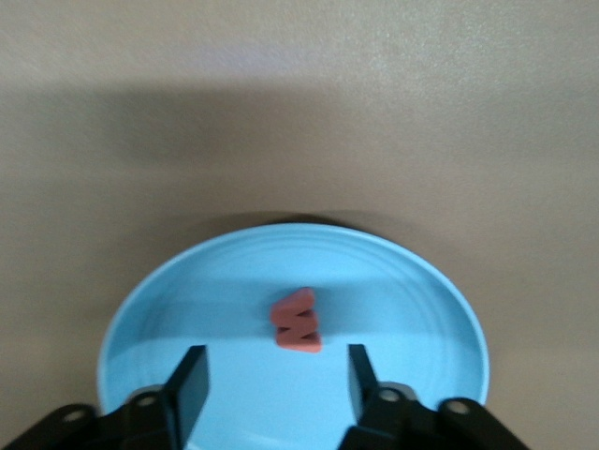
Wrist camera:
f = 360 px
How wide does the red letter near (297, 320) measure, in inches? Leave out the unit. 0.9
